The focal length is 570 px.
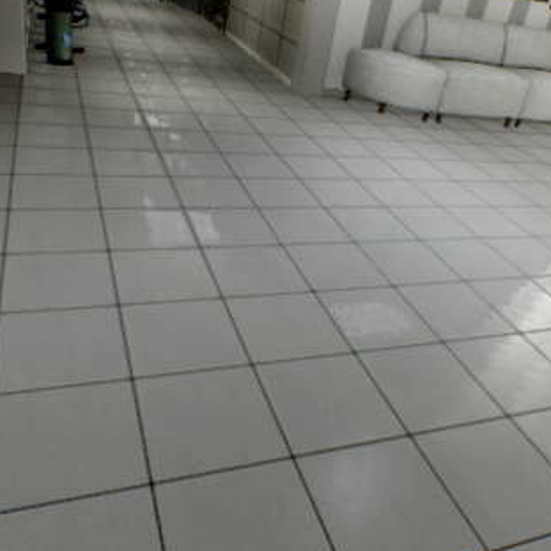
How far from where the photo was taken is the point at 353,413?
2.31 m

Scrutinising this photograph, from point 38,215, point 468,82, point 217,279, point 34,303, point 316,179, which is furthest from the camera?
point 468,82

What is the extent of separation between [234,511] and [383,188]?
3151 mm

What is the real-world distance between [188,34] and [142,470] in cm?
827

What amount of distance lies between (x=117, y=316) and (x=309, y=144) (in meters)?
3.05

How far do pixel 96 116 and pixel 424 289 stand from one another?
3.25 meters

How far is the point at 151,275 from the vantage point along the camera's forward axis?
2.93 m

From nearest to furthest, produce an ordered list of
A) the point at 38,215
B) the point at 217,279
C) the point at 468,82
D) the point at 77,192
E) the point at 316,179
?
the point at 217,279 < the point at 38,215 < the point at 77,192 < the point at 316,179 < the point at 468,82

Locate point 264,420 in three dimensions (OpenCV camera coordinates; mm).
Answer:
(-38, 551, 2209)

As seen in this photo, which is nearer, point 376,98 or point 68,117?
point 68,117

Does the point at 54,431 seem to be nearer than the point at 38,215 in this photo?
Yes

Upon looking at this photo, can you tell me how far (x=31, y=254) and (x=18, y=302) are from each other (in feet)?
1.37

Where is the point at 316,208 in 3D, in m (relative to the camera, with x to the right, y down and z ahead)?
(0.29, -0.48, 3.96)

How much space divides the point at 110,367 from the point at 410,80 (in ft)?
16.6

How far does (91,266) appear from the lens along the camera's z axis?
291 cm

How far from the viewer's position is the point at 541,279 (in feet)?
11.7

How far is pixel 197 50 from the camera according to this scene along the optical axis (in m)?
7.89

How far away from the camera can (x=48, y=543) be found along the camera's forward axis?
169cm

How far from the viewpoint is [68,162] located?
3959 mm

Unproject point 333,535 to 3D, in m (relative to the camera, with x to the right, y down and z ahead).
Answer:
(0.19, 0.82, 1.84)

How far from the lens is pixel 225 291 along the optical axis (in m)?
2.91

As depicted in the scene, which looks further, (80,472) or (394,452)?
(394,452)

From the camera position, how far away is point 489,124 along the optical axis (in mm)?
6904
